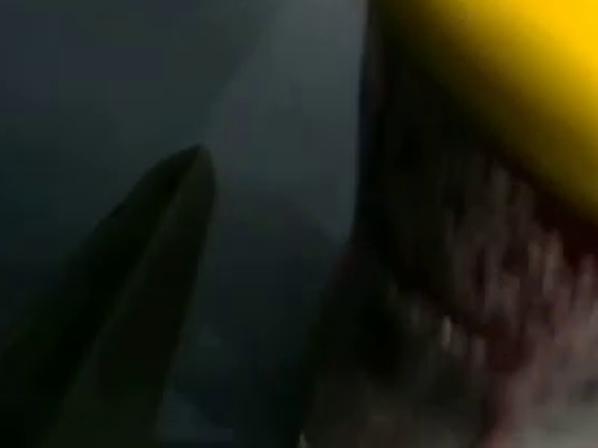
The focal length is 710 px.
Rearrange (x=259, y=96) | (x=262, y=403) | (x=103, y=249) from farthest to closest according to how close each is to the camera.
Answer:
(x=259, y=96) > (x=262, y=403) > (x=103, y=249)

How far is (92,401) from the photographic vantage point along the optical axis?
0.086 metres

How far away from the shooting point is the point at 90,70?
0.946 feet

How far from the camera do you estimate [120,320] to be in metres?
0.091

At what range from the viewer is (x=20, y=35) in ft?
0.972

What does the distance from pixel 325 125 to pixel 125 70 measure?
7.9 cm

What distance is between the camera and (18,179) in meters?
0.266

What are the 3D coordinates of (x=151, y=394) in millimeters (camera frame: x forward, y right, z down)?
(102, -19, 23)

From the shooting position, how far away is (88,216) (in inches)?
10.24

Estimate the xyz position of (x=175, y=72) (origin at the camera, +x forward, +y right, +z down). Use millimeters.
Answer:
(289, -46, -58)

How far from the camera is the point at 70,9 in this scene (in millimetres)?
304

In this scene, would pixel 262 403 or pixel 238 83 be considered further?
pixel 238 83

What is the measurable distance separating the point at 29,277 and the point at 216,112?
0.282 feet

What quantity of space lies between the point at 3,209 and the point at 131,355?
183 millimetres

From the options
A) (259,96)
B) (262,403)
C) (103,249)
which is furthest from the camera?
(259,96)

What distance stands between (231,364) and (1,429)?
0.525ft

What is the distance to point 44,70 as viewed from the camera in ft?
0.946

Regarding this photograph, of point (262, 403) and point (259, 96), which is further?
point (259, 96)

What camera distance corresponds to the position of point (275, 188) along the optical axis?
265 millimetres

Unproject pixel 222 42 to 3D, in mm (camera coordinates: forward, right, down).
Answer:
(298, -30, -73)

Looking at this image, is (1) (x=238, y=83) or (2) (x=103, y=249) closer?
(2) (x=103, y=249)

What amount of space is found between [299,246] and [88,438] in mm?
171

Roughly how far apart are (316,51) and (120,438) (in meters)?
0.227
